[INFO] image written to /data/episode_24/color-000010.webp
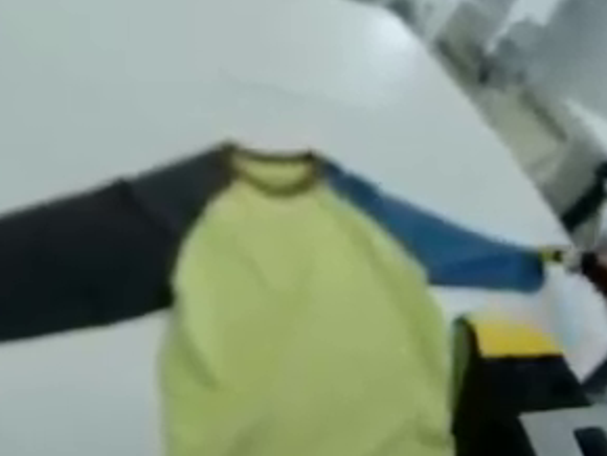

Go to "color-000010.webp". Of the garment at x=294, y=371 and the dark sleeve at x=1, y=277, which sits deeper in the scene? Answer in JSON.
{"result": "garment"}

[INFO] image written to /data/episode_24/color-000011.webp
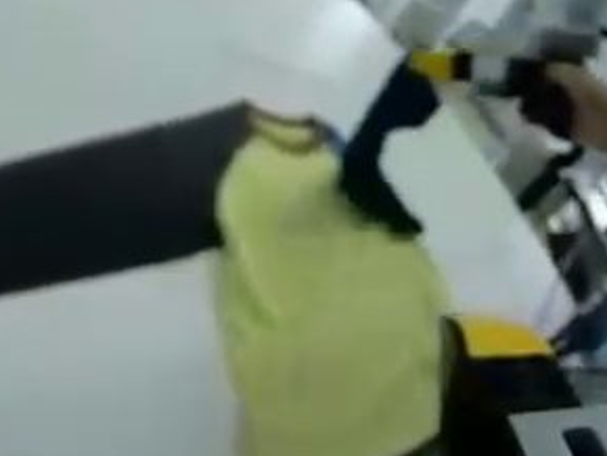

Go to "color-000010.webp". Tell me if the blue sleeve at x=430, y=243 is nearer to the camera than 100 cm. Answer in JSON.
{"result": true}

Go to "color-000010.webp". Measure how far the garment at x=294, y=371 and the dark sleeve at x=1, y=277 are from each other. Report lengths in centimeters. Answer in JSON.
{"result_cm": 25.6}

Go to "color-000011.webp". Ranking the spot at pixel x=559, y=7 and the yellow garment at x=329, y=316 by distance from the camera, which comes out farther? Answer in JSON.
{"result": "yellow garment at x=329, y=316"}

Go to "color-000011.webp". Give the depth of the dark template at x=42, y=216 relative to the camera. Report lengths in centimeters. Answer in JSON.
{"result_cm": 28.9}

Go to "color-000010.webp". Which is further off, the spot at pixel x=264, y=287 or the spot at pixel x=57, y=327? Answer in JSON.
{"result": "spot at pixel x=264, y=287"}

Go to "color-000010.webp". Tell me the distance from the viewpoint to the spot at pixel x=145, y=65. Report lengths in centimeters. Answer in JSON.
{"result_cm": 54.9}

